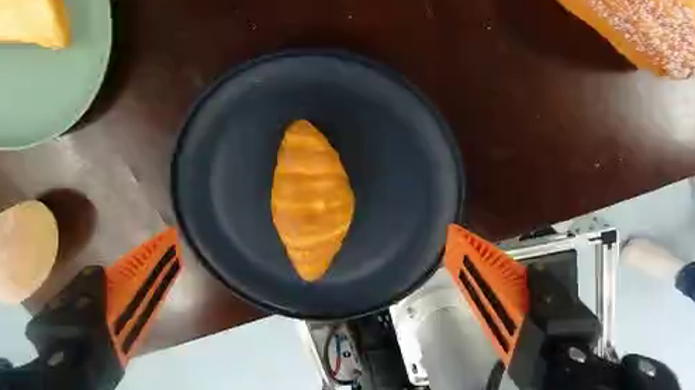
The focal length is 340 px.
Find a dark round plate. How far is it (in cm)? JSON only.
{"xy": [394, 145], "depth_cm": 27.7}
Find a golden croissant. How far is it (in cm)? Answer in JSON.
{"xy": [314, 202], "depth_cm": 24.9}
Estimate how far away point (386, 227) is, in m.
0.301
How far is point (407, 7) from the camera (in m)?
0.257
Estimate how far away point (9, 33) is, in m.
0.265
